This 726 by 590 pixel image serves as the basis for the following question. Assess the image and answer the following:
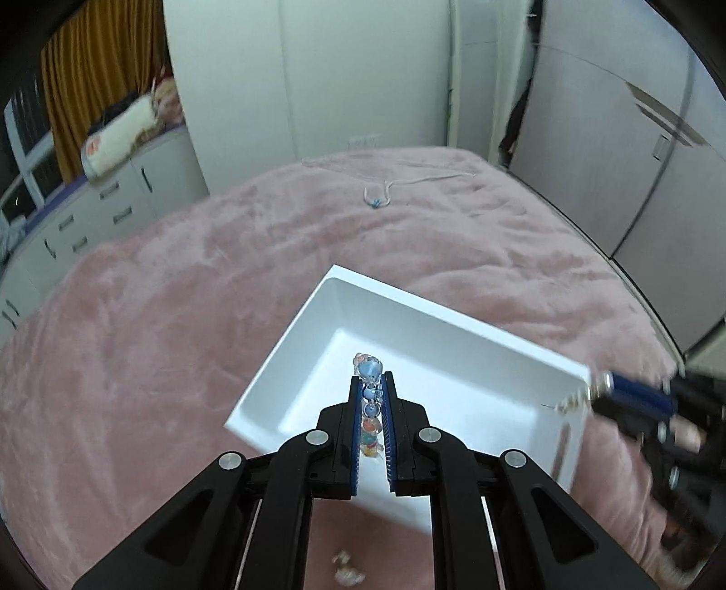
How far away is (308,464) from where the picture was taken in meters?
0.069

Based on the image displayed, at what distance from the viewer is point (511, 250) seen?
41.6 cm

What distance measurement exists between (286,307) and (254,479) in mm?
308

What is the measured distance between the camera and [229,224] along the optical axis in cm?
45.7

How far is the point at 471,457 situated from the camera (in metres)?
0.066

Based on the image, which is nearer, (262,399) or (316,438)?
(316,438)

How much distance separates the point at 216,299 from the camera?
363mm

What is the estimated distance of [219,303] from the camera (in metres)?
0.360

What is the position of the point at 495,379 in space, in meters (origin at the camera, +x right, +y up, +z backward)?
(0.143, -0.073, -0.278)

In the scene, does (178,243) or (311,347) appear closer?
(311,347)

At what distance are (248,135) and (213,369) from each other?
3.086ft

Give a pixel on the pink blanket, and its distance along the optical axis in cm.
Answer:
(159, 318), 33.3 cm

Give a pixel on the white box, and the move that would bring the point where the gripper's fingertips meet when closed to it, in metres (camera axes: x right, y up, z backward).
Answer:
[436,318], offset (0.065, 0.030, -0.119)

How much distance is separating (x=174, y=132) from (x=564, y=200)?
82.89 inches

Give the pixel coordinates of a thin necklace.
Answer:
(379,193)

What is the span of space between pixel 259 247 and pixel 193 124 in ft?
2.496

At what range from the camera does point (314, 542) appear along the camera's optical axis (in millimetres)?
208

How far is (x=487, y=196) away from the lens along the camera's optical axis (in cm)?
50.1

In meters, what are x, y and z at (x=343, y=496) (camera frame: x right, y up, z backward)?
(-0.006, -0.052, -0.067)

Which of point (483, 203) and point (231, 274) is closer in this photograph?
point (231, 274)
